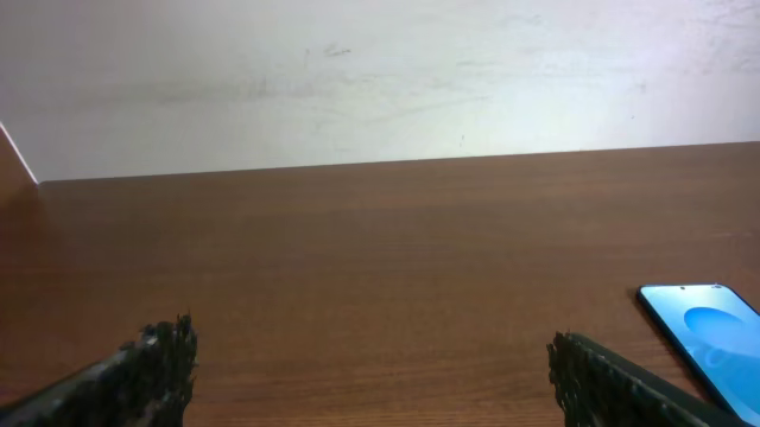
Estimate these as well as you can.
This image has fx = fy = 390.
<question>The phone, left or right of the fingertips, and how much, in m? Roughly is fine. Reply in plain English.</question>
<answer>Should be 0.26 metres right.</answer>
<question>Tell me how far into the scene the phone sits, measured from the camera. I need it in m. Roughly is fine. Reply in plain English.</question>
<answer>Looks like 0.30 metres.</answer>
